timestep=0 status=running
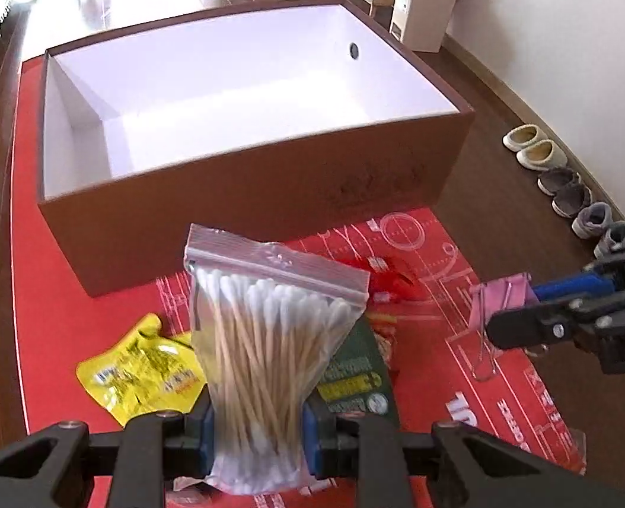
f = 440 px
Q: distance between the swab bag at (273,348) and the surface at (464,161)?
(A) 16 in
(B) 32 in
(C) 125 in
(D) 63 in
D

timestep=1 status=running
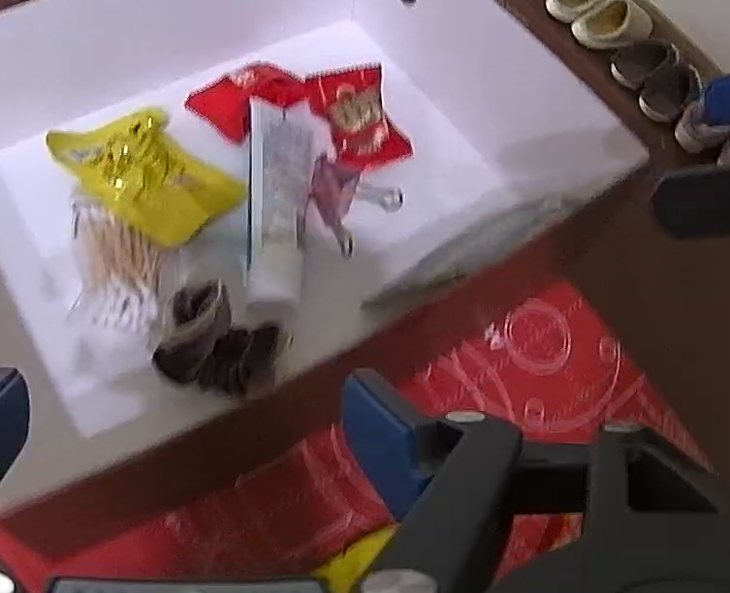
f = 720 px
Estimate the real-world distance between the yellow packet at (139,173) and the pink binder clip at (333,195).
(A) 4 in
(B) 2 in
A

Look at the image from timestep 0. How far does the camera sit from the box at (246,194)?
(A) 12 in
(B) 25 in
A

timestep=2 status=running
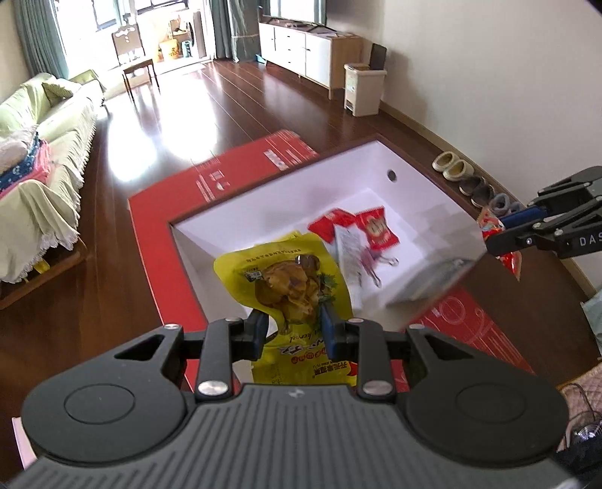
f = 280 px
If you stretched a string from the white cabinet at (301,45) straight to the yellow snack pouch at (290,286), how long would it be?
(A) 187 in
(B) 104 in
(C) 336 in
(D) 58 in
B

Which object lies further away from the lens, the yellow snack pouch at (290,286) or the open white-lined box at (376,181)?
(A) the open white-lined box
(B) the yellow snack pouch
A

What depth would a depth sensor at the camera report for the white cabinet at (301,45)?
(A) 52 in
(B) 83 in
B

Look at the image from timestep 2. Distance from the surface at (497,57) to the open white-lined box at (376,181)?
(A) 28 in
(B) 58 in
B

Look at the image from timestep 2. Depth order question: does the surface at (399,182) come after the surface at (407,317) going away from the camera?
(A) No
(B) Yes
B

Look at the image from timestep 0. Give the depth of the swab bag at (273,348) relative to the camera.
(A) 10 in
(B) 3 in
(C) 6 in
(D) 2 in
C

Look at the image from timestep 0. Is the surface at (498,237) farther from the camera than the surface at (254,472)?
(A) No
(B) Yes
B

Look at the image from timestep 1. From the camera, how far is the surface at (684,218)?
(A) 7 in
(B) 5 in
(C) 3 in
A

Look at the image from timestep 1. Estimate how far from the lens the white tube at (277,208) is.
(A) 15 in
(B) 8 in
A

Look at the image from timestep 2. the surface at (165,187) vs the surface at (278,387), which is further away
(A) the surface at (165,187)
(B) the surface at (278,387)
A

